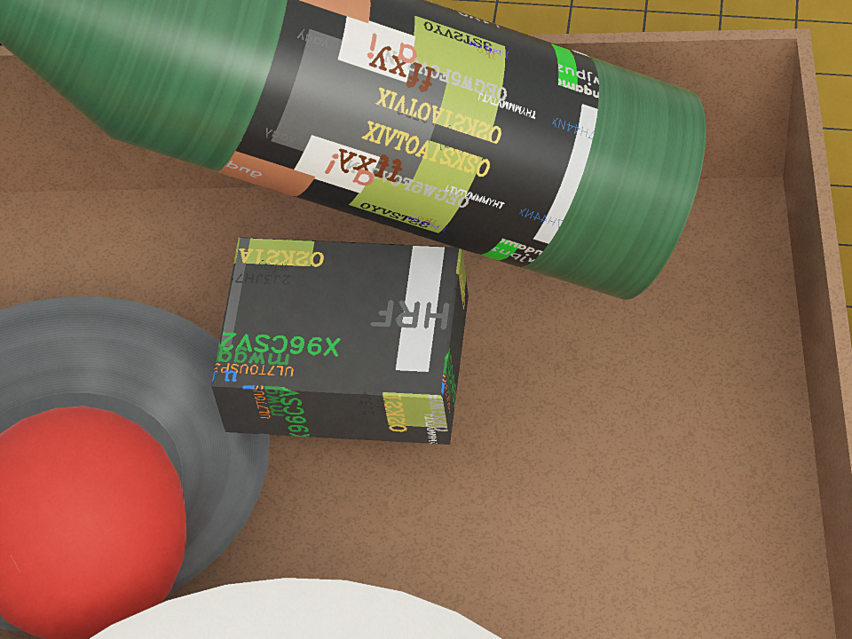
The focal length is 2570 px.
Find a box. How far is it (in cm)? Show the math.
Pixel: (342, 340)
Edges: (221, 333), (461, 346)
Apparent size = √((461 - 221)² + (346 - 333)²) = 240 px
Physical size ≈ 8.2 cm
Depth = focal length × physical size / apparent size = 2570 × 8.2 / 240 = 87.8 cm
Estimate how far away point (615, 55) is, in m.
0.94
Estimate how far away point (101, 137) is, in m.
0.97
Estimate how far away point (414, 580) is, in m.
0.87
